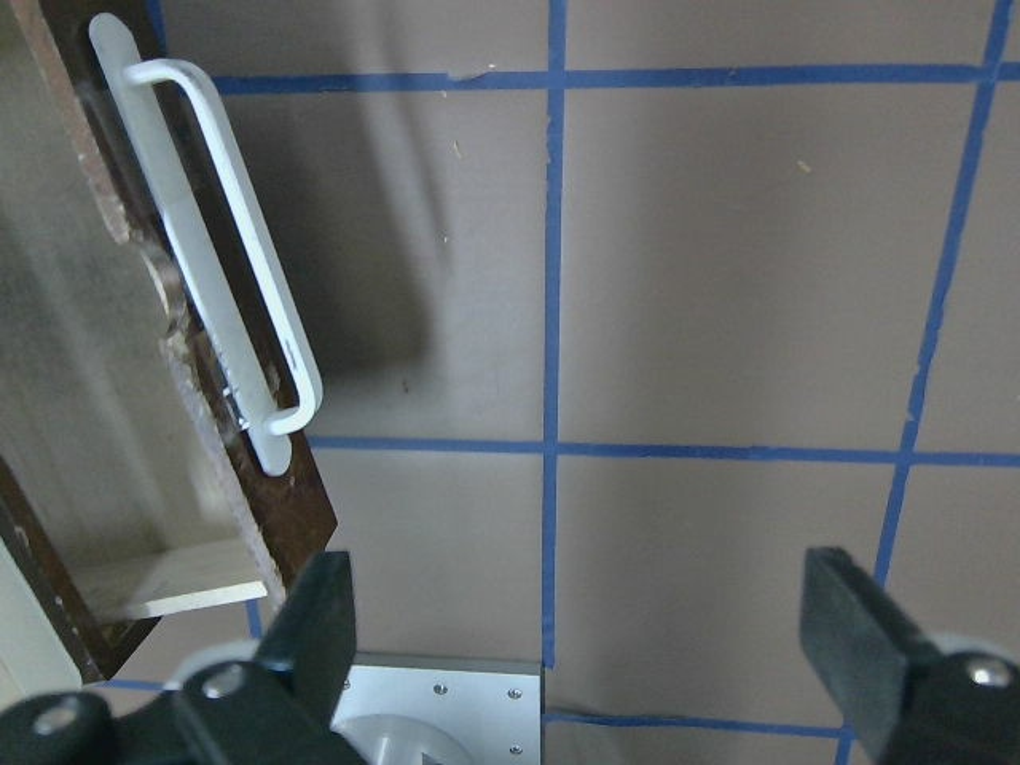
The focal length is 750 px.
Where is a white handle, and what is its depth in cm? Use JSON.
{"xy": [129, 75], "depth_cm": 29.6}
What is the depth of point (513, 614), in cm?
58.1
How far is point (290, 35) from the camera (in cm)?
43.2
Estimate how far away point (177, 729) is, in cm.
9.2
